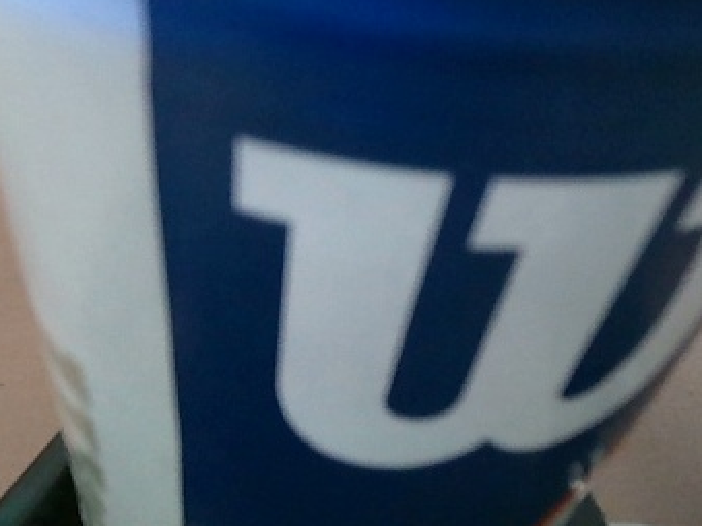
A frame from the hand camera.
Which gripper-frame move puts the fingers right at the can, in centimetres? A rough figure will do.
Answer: right: 2 cm, up: 9 cm, back: 8 cm
